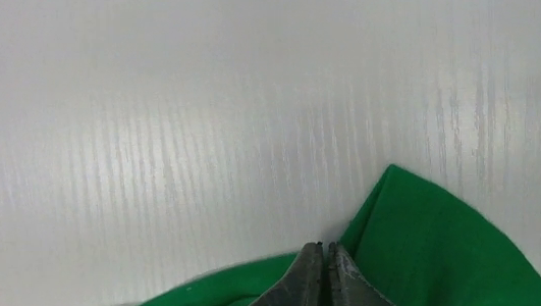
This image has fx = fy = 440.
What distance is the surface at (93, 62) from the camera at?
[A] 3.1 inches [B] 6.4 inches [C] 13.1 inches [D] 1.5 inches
B
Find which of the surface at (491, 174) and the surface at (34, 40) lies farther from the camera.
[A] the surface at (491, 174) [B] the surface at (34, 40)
B
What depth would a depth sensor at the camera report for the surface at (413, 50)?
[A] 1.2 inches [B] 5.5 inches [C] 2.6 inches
B
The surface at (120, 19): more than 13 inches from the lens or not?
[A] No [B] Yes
A
